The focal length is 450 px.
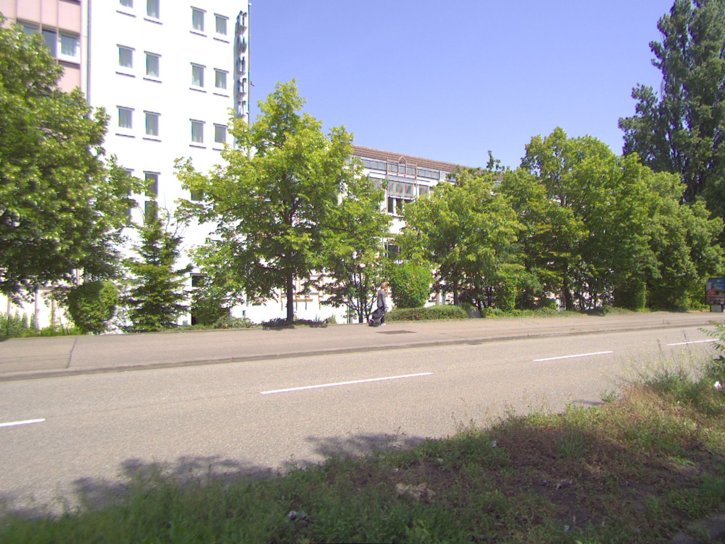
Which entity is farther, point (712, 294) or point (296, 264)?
point (712, 294)

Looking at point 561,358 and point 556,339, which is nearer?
point 561,358

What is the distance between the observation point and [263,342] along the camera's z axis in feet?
39.0

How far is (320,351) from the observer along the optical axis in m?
11.1

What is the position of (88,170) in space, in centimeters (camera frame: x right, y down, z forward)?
(-843, -301, 1361)

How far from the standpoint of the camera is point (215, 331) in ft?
45.8

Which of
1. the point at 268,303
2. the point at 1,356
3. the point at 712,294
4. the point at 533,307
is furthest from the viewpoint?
the point at 712,294

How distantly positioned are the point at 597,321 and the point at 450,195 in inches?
326

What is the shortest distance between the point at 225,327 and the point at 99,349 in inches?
190

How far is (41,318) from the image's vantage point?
66.4 feet

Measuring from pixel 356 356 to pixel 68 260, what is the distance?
29.3 feet

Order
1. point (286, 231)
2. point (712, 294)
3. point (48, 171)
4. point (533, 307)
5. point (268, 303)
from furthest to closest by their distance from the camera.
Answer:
point (712, 294) > point (268, 303) > point (533, 307) > point (286, 231) > point (48, 171)

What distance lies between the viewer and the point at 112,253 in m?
14.5

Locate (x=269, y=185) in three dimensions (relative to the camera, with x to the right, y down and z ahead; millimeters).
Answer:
(-3439, -3105, 16569)

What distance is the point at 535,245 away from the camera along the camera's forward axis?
25.4m

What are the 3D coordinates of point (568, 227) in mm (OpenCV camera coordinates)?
(10815, -2223, 23547)

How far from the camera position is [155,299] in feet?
47.7

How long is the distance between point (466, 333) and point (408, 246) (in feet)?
30.6

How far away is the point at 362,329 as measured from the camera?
49.0ft

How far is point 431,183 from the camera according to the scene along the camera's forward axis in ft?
86.8

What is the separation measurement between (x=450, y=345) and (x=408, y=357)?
280 cm

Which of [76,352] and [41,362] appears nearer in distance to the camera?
[41,362]

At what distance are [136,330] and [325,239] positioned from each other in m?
6.85
